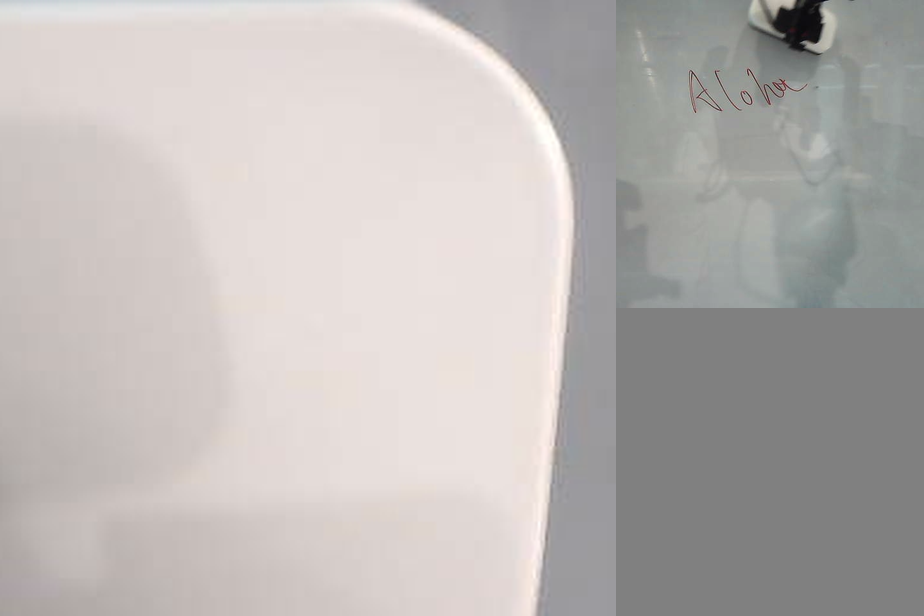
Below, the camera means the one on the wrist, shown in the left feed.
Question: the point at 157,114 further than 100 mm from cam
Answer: no

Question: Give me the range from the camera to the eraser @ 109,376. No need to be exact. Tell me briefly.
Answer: Estimated at 78 mm.

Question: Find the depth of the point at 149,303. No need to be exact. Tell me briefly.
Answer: Somewhere near 77 mm.

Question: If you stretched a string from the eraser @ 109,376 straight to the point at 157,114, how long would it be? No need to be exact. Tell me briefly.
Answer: Around 20 mm.

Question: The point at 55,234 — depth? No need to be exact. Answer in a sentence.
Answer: I'd estimate 74 mm.

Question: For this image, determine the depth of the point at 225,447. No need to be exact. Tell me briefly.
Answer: 81 mm.

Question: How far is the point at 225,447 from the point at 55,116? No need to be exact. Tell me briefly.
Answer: Close to 28 mm.

